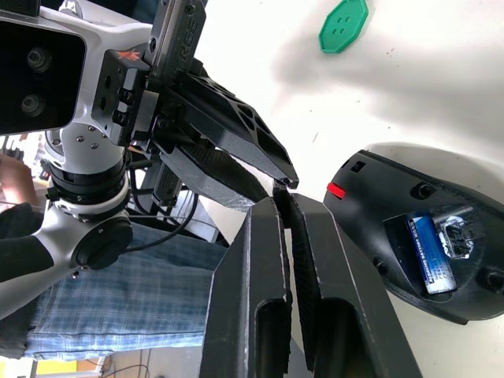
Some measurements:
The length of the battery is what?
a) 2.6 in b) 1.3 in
b)
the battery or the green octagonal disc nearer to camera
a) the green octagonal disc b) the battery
b)
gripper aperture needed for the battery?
0.4 in.
